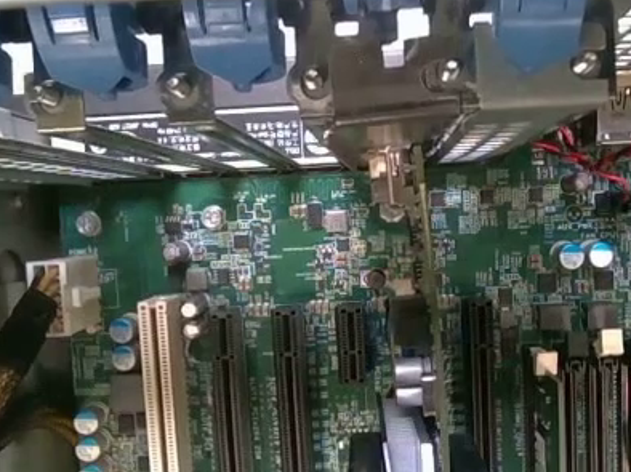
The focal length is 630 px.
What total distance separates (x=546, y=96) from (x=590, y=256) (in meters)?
0.114

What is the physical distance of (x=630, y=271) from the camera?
0.644 ft

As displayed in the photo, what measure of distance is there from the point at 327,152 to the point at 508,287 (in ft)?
0.239

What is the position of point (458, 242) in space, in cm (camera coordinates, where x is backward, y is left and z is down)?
(-20.2, -4.7, 0.2)

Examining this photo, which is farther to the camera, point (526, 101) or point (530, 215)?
point (530, 215)

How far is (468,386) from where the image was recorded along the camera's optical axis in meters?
0.200

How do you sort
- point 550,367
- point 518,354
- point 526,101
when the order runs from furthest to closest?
point 518,354, point 550,367, point 526,101

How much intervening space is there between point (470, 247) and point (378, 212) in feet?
0.104

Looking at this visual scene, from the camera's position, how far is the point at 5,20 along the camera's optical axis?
0.092 meters

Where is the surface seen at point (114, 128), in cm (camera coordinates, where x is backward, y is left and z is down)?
(-11.1, 3.4, -1.8)

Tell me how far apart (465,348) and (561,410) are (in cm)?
3.8

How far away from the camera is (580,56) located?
9.1 cm

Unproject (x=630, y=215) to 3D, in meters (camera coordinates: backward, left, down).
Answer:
(-0.195, -0.101, -0.007)

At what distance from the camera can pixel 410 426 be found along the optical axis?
0.141m

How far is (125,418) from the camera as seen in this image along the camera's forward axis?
0.214 meters

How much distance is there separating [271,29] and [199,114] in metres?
0.020

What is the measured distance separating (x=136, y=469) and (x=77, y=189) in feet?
0.314

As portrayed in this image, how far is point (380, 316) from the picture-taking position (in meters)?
0.205

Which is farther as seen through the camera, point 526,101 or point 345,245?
point 345,245

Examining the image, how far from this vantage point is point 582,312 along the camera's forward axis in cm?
19.8

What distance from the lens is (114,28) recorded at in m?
0.085

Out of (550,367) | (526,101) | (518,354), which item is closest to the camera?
(526,101)

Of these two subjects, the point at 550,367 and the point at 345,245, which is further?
the point at 345,245
